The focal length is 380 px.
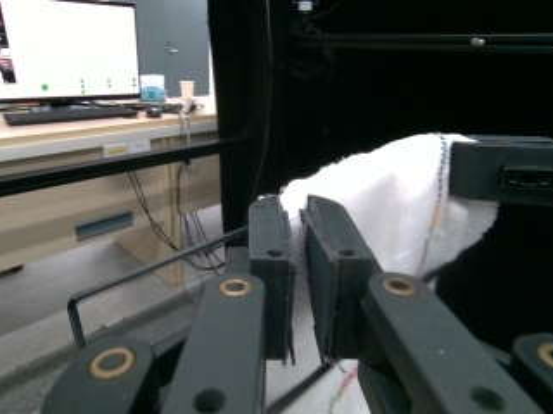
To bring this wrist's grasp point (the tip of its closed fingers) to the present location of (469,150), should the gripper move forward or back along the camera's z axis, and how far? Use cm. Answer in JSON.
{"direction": "forward", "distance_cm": 4.2}

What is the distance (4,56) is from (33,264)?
3.151 feet

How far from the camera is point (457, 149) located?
15.9 cm

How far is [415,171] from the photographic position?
152 millimetres

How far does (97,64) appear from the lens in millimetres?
1427

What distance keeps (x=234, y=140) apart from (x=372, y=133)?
44.2 cm

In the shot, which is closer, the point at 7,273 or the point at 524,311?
the point at 524,311

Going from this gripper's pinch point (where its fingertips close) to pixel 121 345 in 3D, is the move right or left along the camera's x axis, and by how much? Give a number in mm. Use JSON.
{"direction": "left", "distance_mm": 26}

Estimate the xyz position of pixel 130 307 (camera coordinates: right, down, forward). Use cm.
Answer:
(-59.6, 41.2, 149.4)

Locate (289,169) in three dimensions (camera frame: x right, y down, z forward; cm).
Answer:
(4.6, -13.9, 140.8)

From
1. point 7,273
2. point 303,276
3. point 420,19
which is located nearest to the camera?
point 303,276

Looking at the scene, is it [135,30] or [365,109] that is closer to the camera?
[365,109]

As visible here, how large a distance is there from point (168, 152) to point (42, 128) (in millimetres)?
463

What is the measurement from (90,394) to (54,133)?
127.9 cm

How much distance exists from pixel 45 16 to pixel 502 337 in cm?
178.4

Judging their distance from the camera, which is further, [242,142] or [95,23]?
[95,23]

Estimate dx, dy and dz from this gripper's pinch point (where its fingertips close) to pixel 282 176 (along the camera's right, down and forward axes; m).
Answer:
(0.017, -0.118, 1.260)

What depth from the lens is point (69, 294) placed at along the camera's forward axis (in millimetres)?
1536

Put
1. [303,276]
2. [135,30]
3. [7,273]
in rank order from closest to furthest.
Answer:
[303,276]
[135,30]
[7,273]

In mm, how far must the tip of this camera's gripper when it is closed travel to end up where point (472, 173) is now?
91

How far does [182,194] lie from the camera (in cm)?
152.0

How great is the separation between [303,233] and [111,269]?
1829 mm

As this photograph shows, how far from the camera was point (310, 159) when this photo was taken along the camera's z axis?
4.521ft

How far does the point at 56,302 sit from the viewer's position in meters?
1.477

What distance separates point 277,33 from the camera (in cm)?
118.2

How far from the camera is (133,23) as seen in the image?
146.9 centimetres

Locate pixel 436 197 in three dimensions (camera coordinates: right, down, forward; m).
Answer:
(0.066, -0.004, 0.158)
